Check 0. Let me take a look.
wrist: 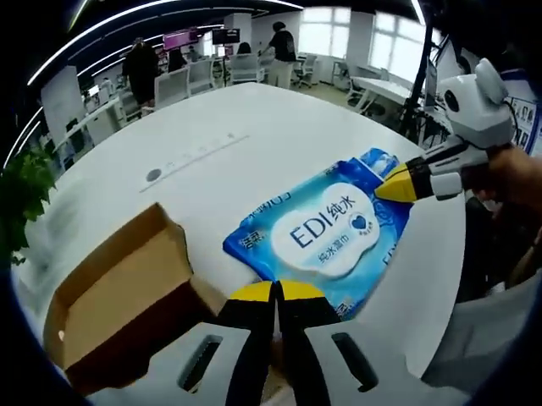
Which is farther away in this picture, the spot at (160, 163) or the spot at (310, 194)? the spot at (160, 163)
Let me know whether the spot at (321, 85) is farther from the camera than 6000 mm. no
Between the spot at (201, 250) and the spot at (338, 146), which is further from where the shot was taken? the spot at (338, 146)
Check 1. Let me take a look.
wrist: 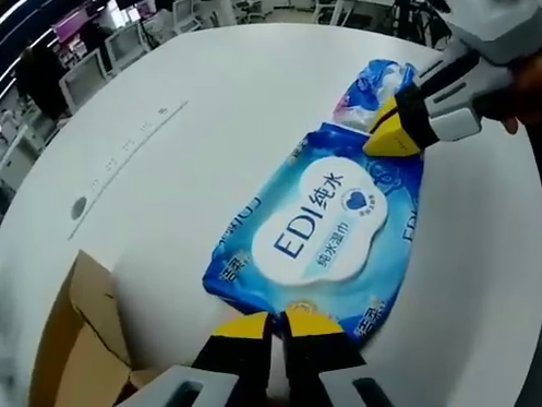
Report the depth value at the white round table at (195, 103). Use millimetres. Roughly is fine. 330 mm
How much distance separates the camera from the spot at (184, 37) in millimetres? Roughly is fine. 675 mm
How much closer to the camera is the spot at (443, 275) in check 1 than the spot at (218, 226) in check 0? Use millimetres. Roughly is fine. 105 mm
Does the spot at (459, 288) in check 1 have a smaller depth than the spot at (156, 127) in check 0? yes
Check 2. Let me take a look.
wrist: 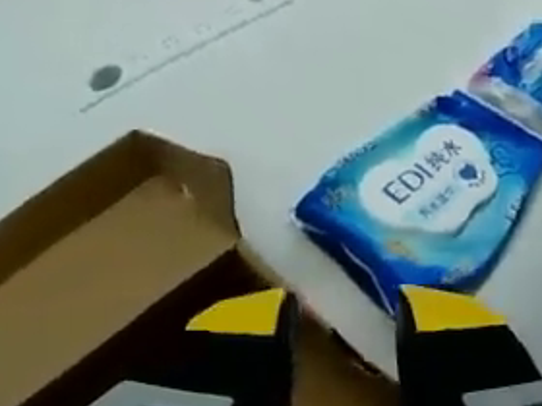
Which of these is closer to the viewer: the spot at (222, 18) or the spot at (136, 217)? the spot at (136, 217)
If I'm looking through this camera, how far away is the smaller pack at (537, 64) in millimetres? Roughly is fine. 275 mm
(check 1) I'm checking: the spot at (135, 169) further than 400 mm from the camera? no
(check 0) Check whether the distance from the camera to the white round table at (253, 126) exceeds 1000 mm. no
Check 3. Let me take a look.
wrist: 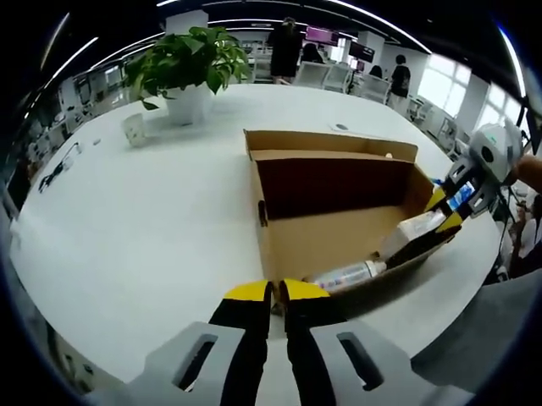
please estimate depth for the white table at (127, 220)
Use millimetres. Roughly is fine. 225 mm
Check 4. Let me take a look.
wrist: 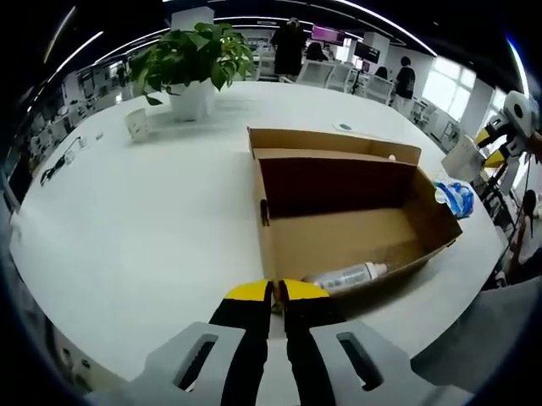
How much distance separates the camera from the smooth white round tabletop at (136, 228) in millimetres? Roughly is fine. 214 mm
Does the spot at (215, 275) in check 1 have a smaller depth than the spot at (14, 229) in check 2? yes
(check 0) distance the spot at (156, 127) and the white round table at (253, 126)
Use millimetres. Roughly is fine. 369 mm
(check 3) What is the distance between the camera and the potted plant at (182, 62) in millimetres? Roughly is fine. 277 mm
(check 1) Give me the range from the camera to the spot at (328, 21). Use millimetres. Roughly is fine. 1598 mm
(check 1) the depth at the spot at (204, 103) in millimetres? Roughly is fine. 324 mm
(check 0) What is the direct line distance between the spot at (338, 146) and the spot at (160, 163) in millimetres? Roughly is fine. 422 mm
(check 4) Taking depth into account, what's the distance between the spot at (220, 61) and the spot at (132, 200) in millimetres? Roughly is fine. 403 mm
